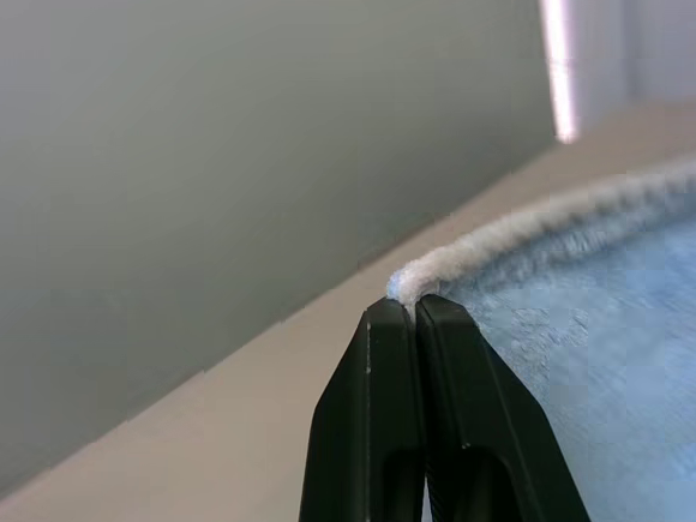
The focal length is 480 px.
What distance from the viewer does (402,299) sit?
3.81 inches

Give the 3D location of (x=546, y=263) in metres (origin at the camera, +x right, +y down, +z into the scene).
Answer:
(0.043, 0.001, 0.102)

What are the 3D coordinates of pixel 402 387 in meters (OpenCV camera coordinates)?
(0.008, 0.018, 0.066)

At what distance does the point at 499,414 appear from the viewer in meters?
0.063

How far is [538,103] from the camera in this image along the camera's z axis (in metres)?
0.864

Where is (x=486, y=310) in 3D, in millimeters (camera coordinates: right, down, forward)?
(29, 10, 99)

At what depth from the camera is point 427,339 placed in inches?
2.99

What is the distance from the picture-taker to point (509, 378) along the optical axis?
6.9 centimetres

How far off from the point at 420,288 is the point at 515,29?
0.869 metres

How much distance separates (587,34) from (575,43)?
0.025m

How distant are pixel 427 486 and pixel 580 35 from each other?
0.980 m

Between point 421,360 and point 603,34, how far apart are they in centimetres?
98.5

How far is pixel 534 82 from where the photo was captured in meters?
0.853

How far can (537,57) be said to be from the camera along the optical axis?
844 millimetres

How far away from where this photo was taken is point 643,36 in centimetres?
82.0

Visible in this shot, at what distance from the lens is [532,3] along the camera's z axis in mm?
816

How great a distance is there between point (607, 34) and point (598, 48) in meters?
0.027
